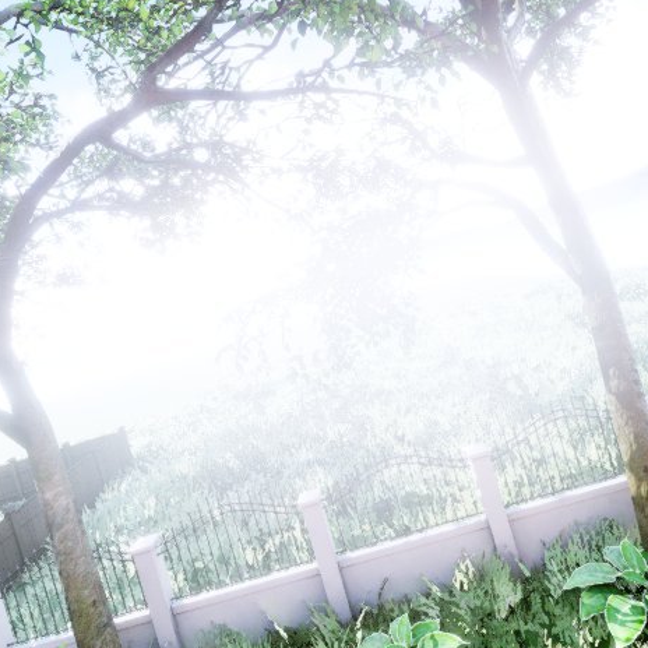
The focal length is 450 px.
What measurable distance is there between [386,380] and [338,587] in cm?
1516

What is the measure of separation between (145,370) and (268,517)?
70.5 metres

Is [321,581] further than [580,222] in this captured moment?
Yes

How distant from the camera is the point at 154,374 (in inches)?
2612

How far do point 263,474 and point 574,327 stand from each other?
17554mm

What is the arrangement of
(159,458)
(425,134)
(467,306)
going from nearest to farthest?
1. (425,134)
2. (159,458)
3. (467,306)

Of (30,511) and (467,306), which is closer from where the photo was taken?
(30,511)

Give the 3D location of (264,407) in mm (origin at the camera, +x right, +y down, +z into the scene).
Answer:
(-3388, 4626, 26321)

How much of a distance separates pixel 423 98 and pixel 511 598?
8229 mm

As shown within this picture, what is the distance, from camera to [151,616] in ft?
29.8

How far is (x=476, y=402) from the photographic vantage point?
17421mm

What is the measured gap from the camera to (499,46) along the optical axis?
193 inches

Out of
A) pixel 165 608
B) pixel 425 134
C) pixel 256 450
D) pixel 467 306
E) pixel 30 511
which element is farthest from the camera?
pixel 467 306

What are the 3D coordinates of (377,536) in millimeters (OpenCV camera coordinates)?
(1340, 5188, 11649)

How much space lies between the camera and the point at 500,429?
14897 millimetres

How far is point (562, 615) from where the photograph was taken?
7.79 metres

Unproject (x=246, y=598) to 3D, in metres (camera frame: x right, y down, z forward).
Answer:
(-1.47, 5.17, 9.13)

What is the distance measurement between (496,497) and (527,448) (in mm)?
4758

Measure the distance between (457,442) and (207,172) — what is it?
414 inches

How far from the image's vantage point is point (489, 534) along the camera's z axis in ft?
29.2

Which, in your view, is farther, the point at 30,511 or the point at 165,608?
the point at 30,511

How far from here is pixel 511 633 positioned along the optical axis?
7.77 meters

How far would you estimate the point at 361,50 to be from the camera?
4.85 meters
